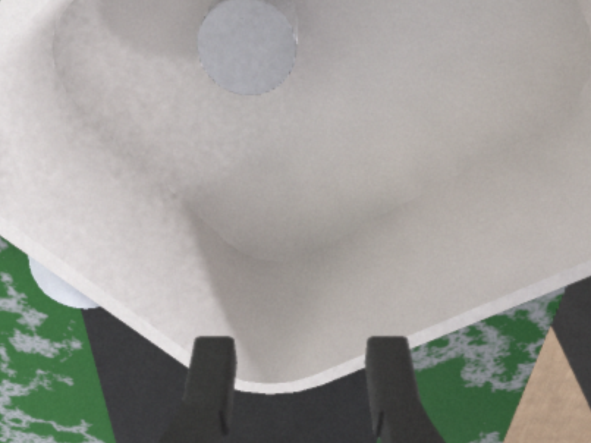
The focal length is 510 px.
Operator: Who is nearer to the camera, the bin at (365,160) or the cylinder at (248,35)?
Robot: cylinder
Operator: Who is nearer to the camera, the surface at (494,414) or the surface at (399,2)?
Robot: surface at (399,2)
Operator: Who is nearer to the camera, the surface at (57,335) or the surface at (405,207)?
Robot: surface at (405,207)
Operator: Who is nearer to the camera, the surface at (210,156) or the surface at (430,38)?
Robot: surface at (430,38)
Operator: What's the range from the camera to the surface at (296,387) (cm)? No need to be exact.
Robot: 24
